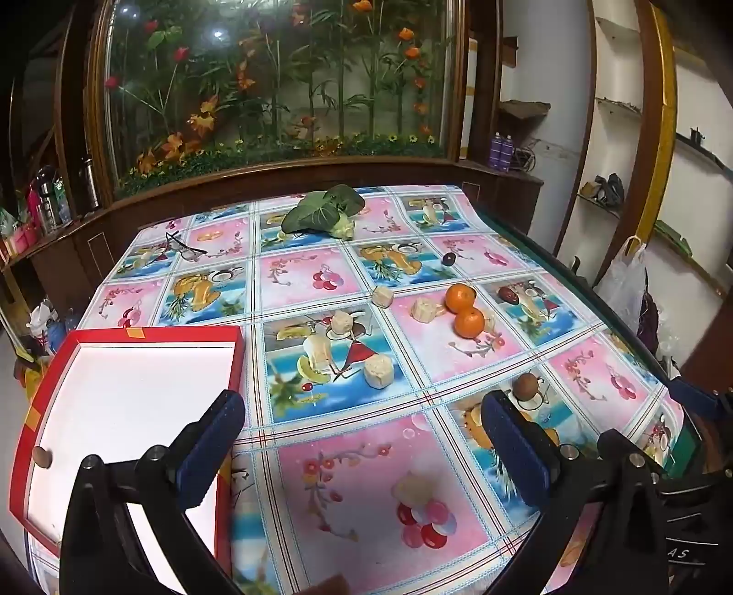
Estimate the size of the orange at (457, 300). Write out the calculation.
Real span ≈ 3.4 cm
Edge pixels: (452, 312), (466, 285)
Span in the image = √((466 − 452)² + (312 − 285)²) = 30 px
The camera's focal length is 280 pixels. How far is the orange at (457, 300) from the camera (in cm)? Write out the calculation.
Distance from the camera = focal length × real span / span in the image = 280 × 3.4 / 30 = 31.7 cm
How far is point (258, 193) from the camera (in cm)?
108.9
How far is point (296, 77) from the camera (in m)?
0.885
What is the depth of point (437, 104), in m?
1.115
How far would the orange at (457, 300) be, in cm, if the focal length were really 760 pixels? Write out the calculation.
Distance from the camera = focal length × real span / span in the image = 760 × 3.4 / 30 = 86.1 cm
